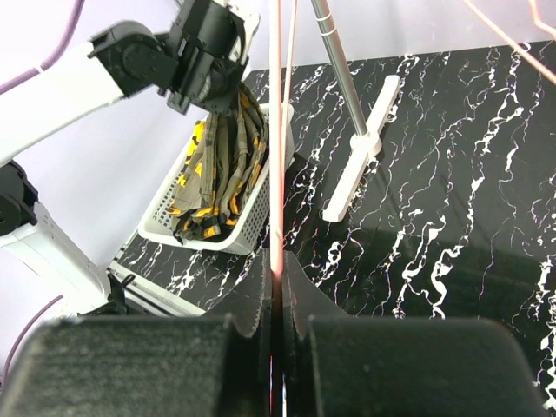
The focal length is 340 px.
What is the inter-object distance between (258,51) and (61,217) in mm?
699

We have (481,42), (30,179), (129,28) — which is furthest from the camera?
(30,179)

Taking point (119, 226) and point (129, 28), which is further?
point (119, 226)

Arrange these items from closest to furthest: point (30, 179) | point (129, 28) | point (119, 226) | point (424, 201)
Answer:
point (129, 28), point (424, 201), point (30, 179), point (119, 226)

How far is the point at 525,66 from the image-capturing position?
0.619 meters

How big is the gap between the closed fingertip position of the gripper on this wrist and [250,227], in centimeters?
46.2

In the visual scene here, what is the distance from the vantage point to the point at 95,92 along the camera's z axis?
1.234 feet

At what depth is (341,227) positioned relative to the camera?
60.4 cm

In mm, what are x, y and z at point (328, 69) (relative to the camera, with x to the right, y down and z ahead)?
(125, -375, 893)

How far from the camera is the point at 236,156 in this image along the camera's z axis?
61.5 cm

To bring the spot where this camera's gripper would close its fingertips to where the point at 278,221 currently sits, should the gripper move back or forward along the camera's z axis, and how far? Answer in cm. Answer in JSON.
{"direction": "back", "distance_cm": 2.4}

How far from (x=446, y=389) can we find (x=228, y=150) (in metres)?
0.607

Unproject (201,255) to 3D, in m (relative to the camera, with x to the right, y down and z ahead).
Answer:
(-0.168, 0.092, 0.721)

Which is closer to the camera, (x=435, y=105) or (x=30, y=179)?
(x=435, y=105)

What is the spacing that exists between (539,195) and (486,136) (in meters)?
0.141

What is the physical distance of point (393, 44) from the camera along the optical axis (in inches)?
30.72

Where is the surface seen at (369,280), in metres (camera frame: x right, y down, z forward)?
(0.137, 0.105, 0.528)

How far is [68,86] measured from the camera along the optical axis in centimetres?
36.4

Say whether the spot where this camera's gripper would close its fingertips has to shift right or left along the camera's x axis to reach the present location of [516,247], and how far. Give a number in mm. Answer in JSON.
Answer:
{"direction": "right", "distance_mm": 323}

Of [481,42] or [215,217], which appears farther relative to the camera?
[481,42]

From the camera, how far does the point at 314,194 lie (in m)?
0.675

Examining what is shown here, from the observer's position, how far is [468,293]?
0.455 m

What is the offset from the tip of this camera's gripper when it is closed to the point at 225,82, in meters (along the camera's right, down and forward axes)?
(-0.073, -0.192, 0.303)

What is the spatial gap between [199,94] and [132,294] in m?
0.515

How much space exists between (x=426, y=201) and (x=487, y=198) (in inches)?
3.42

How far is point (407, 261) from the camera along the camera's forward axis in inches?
20.37

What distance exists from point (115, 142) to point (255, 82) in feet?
1.446
